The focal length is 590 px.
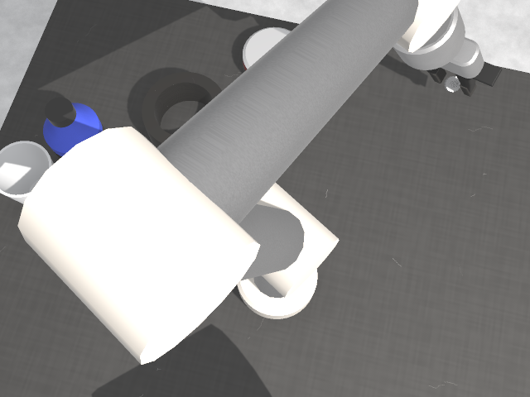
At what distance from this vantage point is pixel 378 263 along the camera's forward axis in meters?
0.726

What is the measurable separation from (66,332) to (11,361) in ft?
0.226

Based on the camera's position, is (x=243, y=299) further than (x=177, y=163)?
Yes

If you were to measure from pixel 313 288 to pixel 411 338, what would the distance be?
0.133 meters

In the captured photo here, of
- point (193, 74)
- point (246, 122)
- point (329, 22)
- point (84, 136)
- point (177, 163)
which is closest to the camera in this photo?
point (177, 163)

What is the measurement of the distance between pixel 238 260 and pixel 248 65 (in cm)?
56.1

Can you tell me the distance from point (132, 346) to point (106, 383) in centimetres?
48.4

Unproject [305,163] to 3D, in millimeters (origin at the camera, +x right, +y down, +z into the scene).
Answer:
(53, -46, 769)

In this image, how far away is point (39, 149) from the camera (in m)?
0.688

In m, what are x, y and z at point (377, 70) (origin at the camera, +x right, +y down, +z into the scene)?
(0.154, -0.176, 0.815)

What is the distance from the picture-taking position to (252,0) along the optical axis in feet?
5.469

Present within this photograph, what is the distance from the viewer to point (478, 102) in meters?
0.799

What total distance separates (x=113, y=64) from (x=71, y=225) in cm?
62.5

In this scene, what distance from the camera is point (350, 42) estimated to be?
1.171 feet

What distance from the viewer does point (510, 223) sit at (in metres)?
0.743

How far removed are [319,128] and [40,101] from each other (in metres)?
0.576

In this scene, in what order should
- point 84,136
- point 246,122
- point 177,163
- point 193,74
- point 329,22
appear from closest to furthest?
point 177,163 → point 246,122 → point 329,22 → point 84,136 → point 193,74

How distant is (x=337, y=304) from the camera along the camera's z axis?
0.709 metres

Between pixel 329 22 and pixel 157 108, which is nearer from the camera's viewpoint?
pixel 329 22

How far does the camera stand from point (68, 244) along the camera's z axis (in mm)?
238

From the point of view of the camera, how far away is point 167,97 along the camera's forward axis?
769 mm

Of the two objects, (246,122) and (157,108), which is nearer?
(246,122)

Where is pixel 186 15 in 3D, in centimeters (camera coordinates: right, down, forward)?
(-11.1, -26.1, 84.3)
